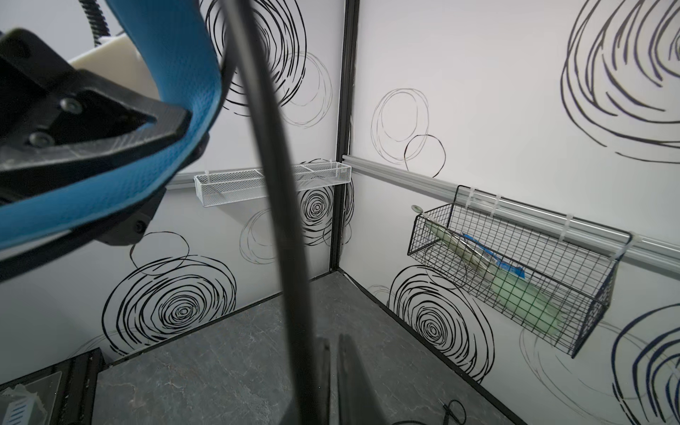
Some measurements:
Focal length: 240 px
Between the blue strap at (110, 192) and the point at (588, 377), the one more in the foreground is the blue strap at (110, 192).
Measured point to point, the blue strap at (110, 192) and the blue-edged packet at (499, 262) are 19.5 inches apart.
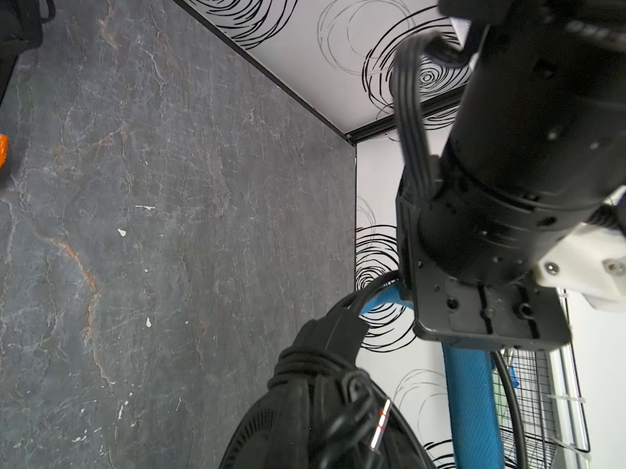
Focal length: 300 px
Between the earcup at (284, 442) and the point at (117, 325), the one more in the foreground is the earcup at (284, 442).
Measured point to point, the point at (477, 6) and the earcup at (284, 442) are 4.5 inches apart.
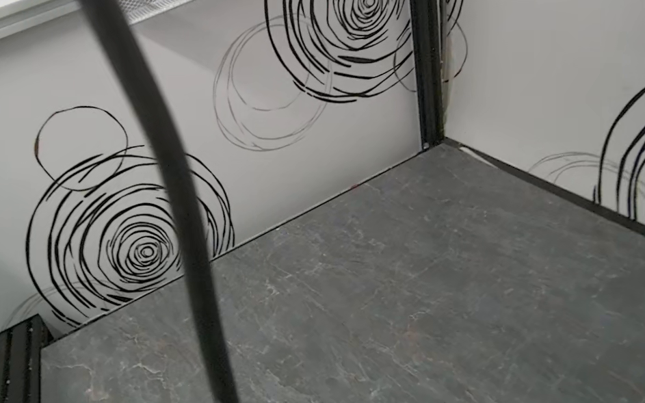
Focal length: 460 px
Between the point at (320, 96) and the point at (330, 380), the one more in the foreground is the point at (330, 380).
Measured point to point, the point at (301, 326) and the point at (346, 317) are 2.1 inches apart.
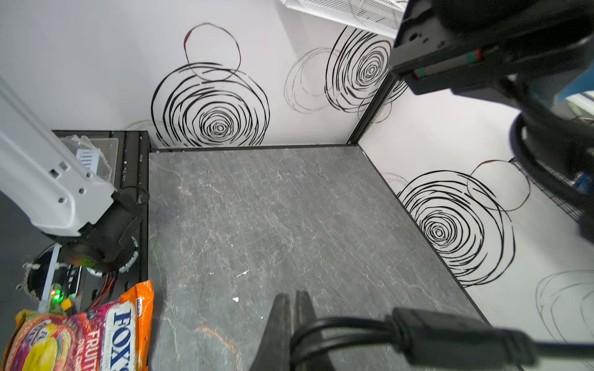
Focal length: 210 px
Between the point at (533, 155) and the point at (183, 29), the one more in the foreground is the point at (533, 155).
Measured point to point, the point at (533, 155) and the point at (183, 29) are 21.4 inches apart.
